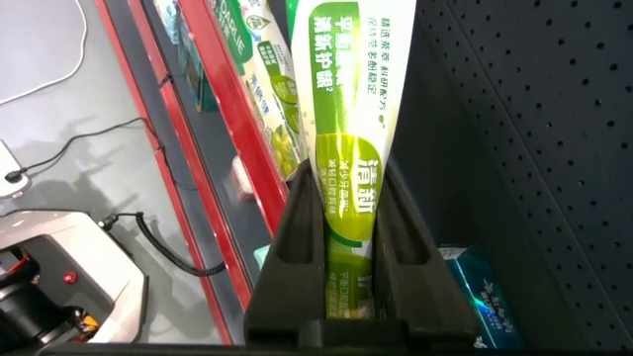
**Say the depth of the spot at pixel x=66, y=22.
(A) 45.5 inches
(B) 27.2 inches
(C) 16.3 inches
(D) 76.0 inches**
A

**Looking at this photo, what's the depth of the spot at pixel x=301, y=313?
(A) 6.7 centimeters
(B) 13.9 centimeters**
A

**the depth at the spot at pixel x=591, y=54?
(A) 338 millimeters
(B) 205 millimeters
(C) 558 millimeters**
A

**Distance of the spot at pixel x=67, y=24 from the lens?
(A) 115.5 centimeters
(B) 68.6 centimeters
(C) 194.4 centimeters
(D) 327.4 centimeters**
A

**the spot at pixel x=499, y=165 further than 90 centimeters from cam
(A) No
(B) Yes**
A

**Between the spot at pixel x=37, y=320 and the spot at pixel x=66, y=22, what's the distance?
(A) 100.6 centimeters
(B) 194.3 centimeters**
A

